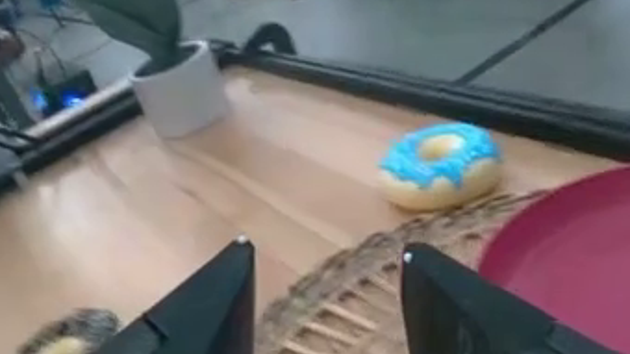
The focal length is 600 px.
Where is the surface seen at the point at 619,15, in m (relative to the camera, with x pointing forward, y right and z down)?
(2.587, 1.280, -0.679)

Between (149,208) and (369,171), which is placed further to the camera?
(149,208)

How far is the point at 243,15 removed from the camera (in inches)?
178.48

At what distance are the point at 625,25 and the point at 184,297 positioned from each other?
2814 mm

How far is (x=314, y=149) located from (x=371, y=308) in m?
0.220

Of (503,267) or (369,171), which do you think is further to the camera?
(369,171)

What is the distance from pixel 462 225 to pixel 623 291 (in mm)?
106

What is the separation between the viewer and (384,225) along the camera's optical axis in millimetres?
412

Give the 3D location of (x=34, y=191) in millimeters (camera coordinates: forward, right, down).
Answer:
(656, -318, 17)

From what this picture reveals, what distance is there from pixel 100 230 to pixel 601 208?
40.2cm

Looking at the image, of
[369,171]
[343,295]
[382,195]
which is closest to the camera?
[343,295]

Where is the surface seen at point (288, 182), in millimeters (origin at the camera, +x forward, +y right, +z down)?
(500, -23, 5)

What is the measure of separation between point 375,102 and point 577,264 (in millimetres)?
302

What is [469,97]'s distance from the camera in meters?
0.506

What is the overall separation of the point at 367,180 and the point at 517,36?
2507 mm

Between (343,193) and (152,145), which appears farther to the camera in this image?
(152,145)

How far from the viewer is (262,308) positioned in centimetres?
37.5

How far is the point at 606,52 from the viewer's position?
7.734ft

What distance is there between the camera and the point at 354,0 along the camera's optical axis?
401.3 cm

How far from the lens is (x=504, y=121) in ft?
1.545

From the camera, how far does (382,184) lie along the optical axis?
1.390 feet

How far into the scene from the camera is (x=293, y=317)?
355 mm

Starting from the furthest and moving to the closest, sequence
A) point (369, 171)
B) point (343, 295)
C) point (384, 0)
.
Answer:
point (384, 0)
point (369, 171)
point (343, 295)
